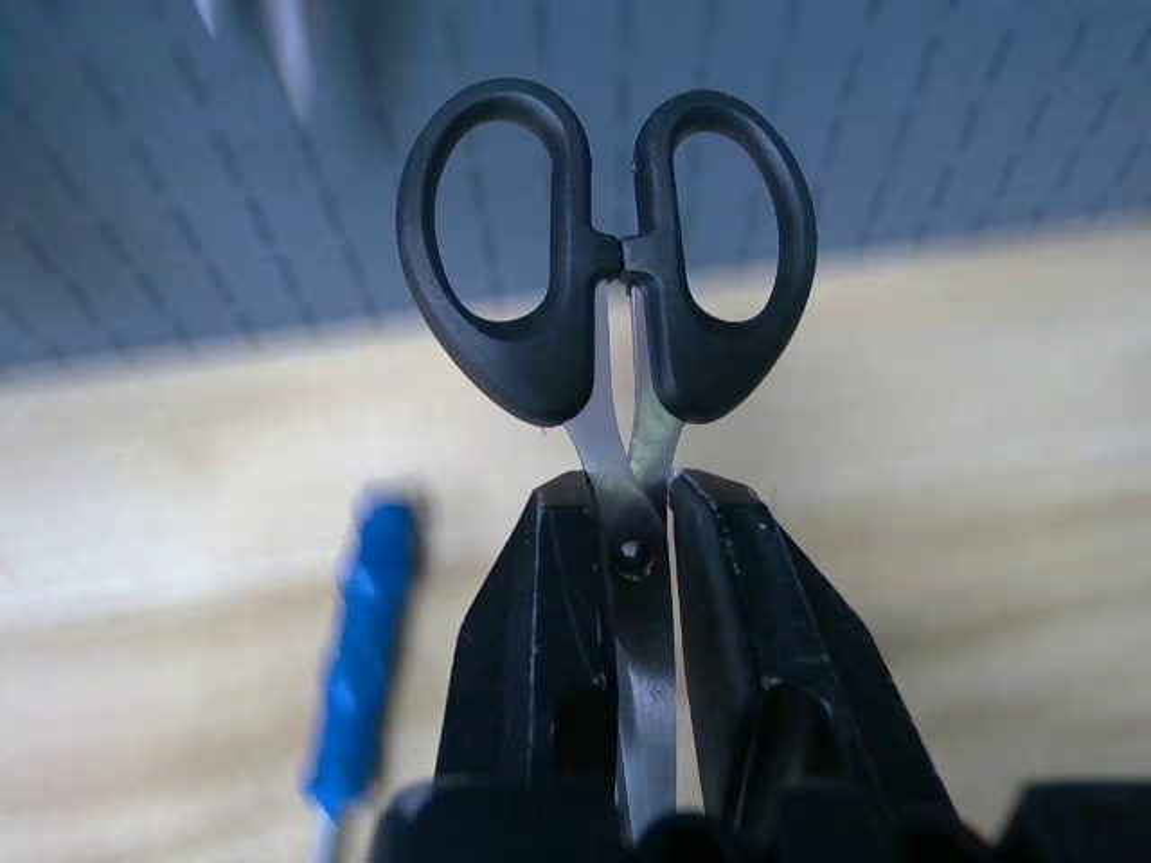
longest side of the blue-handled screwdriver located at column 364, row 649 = 9 cm
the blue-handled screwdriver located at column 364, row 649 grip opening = 2 cm
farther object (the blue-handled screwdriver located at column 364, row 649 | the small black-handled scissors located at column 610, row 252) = the blue-handled screwdriver
